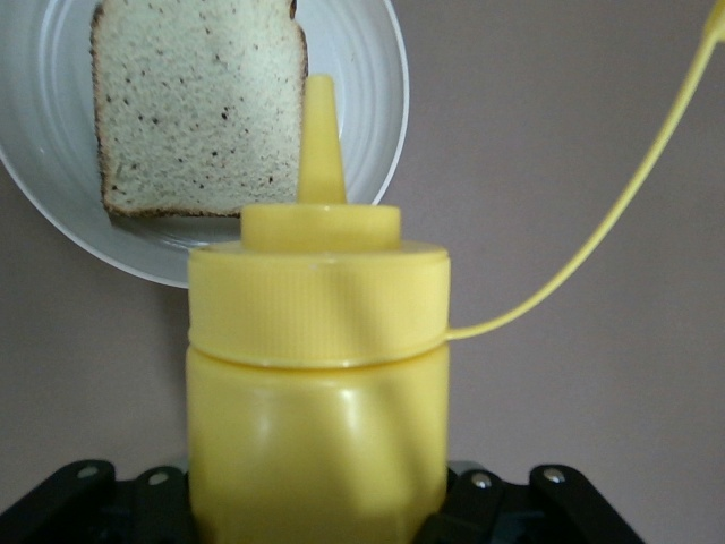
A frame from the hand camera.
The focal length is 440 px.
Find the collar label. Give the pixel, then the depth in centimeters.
no collar label visible
Please estimate how far point column 448, row 20 lies from point column 448, row 211. (in centimeters) Just the number.
11.2
Where in the image can you see a thin yellow cap strap?
column 634, row 188
